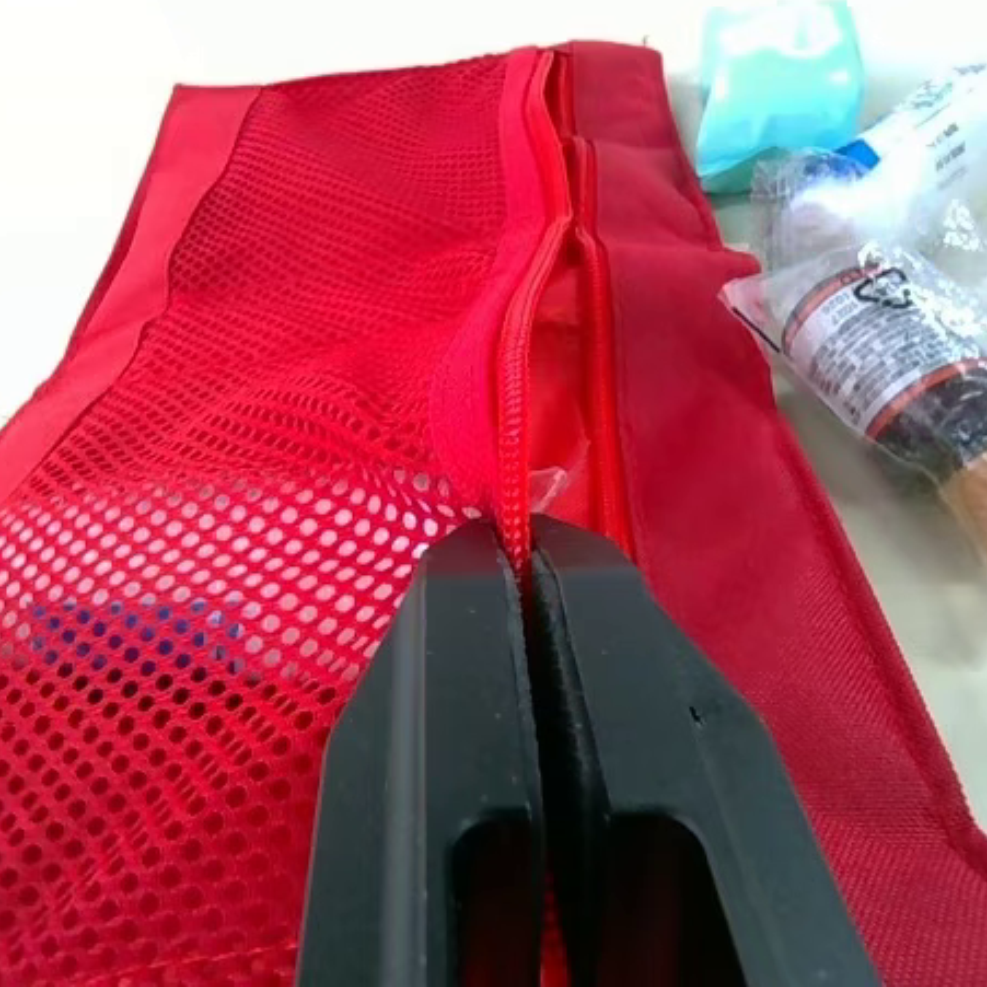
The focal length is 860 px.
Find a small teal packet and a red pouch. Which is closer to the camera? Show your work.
Small teal packet: pixel (784, 68), depth: about 23.3 cm
Red pouch: pixel (390, 296), depth: about 18.2 cm
Depths: 18.2 < 23.3
Answer: red pouch
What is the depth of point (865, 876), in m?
0.105
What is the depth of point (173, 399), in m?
0.167
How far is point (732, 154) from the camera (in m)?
0.226
